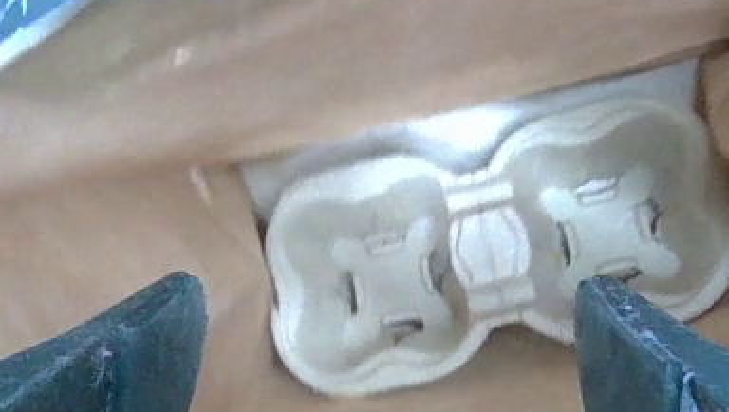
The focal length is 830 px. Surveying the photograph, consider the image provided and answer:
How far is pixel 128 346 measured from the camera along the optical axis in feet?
0.374

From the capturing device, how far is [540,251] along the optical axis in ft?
1.228

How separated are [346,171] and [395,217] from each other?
3.1cm

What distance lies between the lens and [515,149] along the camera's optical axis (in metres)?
0.371

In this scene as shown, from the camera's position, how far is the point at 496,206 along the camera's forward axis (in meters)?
0.376

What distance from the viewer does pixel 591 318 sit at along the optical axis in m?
0.132

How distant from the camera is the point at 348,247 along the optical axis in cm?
39.1

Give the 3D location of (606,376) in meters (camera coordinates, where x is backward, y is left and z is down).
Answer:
(-0.122, -0.037, 0.026)

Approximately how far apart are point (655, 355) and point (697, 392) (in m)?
0.013

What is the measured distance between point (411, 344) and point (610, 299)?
264 millimetres

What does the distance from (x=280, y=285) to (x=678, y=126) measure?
19.7 centimetres

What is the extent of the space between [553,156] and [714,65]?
0.264 ft

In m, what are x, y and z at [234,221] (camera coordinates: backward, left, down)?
(-0.380, 0.058, 0.007)

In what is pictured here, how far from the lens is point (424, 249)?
15.16 inches

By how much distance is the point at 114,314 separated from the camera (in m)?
0.123

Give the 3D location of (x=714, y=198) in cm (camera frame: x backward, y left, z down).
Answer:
(-35.0, -15.4, -0.3)

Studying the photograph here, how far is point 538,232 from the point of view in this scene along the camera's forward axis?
0.374m
